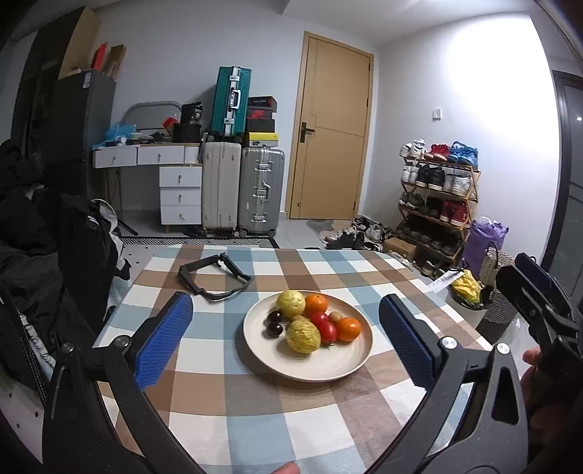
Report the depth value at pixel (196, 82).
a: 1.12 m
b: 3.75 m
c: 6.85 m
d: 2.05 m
d
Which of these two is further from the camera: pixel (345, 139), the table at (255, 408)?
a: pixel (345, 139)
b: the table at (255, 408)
a
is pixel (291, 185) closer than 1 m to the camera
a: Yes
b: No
b
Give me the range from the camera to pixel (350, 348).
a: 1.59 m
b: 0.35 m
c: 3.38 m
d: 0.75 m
b
